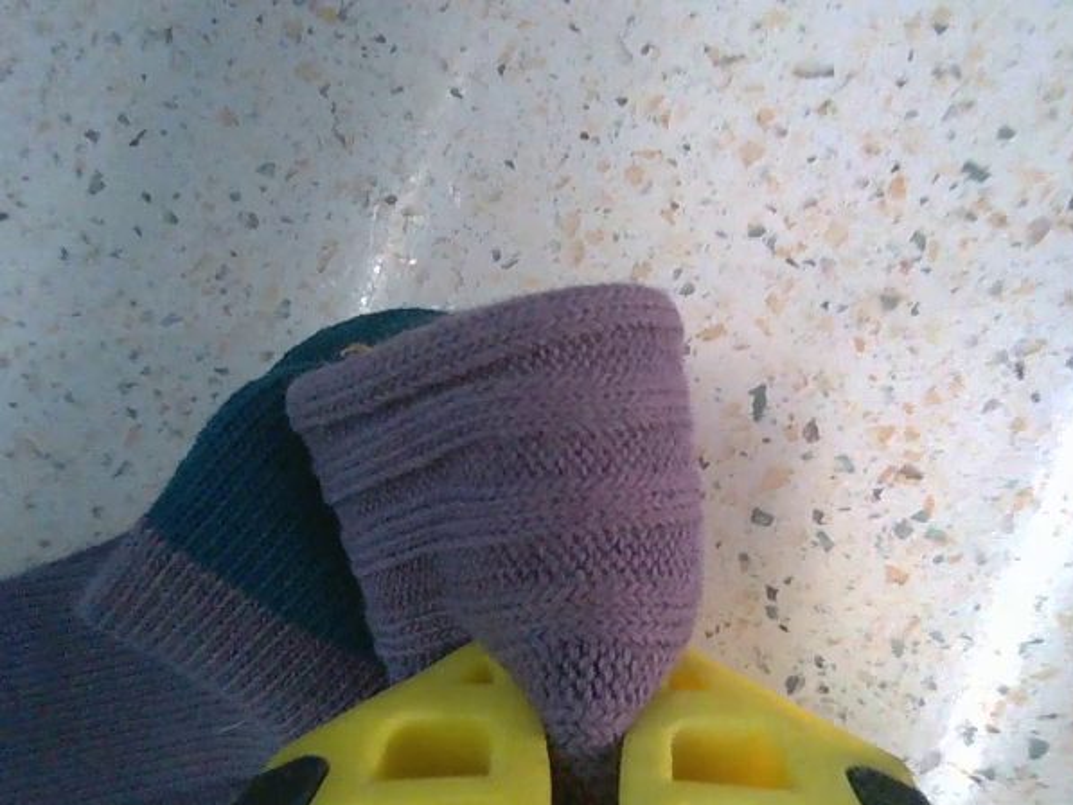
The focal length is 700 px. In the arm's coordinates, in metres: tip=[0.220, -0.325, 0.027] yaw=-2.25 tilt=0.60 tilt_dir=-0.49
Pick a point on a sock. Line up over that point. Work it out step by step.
Sock: at (505, 453)
Spot straight below the gripper: (599, 659)
Error right in the image ≈ -0.005 m
Error up in the image ≈ 0.029 m
Image right, in the arm's axes = (cos(yaw), sin(yaw)) = (cos(-2.25), sin(-2.25)) = (-0.628, -0.778)
Image up, in the arm's axes = (-sin(yaw), cos(yaw)) = (0.778, -0.628)
Move = error right * image right + error up * image up = -0.005 * (-0.628, -0.778) + 0.029 * (0.778, -0.628) = (0.026, -0.014) m
New position = tip + move = (0.220, -0.325) + (0.026, -0.014) = (0.246, -0.339) m
Distance to move = sqrt(0.026^2 + (-0.014)^2) = 0.030 m
Lined up already (within 0.02 m)? 0.030 >= 0.02, so no
